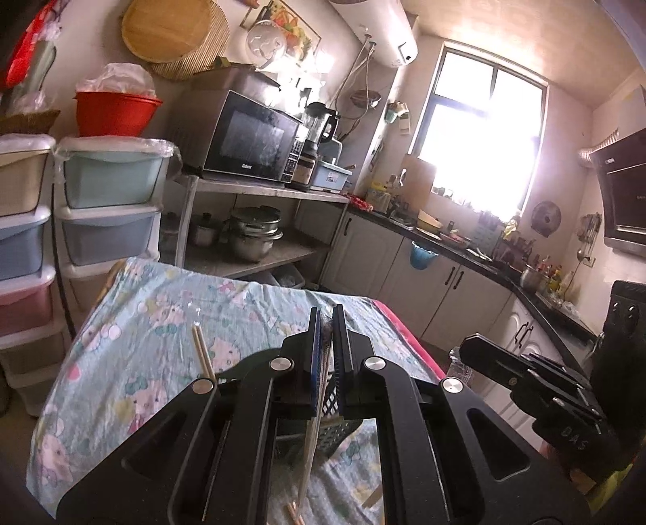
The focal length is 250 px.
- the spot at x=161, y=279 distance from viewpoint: 50 centimeters
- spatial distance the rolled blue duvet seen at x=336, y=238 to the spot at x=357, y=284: No rolled blue duvet in this image
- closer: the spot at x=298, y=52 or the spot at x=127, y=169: The spot at x=127, y=169
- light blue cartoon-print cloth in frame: Yep
